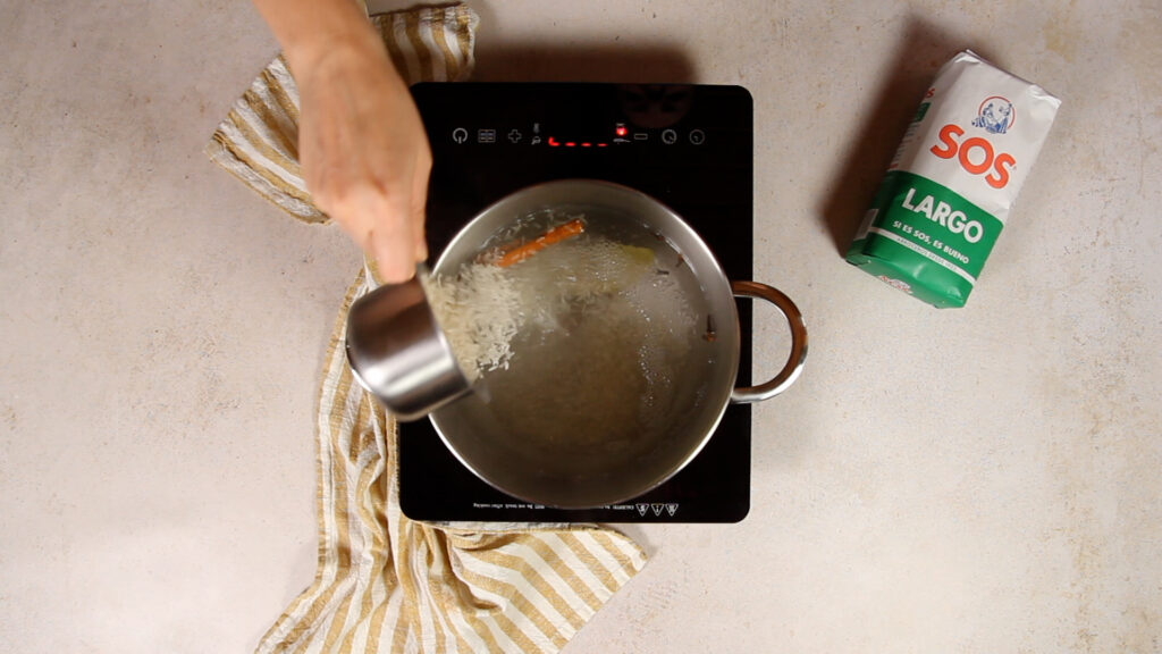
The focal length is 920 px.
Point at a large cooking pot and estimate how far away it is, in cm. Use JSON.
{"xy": [587, 430], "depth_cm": 66.3}
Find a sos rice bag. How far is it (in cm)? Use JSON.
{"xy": [954, 181], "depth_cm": 68.5}
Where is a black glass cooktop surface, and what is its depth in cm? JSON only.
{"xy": [622, 152], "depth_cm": 70.7}
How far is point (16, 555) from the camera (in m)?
0.760
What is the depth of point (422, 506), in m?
0.708
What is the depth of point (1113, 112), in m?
0.762
